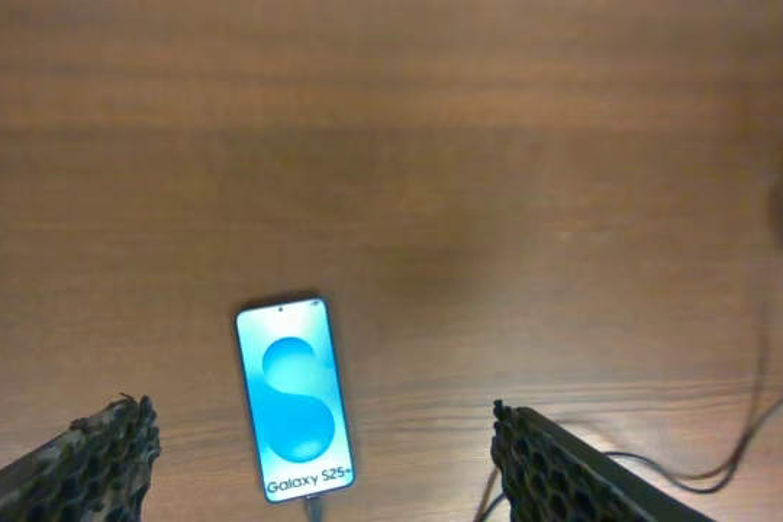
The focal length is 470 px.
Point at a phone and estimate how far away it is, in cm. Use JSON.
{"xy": [283, 328], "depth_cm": 37.9}
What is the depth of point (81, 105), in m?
0.367
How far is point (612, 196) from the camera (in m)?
0.439
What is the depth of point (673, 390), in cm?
44.5
